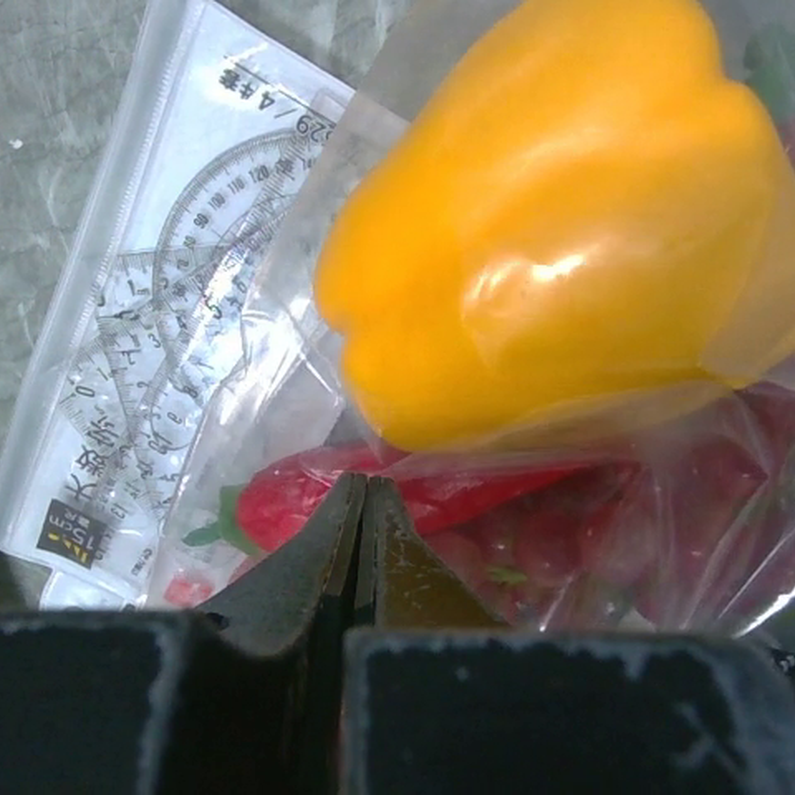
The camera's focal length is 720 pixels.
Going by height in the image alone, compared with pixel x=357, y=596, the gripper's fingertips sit higher.
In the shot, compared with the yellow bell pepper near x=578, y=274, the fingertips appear lower.
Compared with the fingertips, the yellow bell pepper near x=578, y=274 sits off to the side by 31 mm to the right.
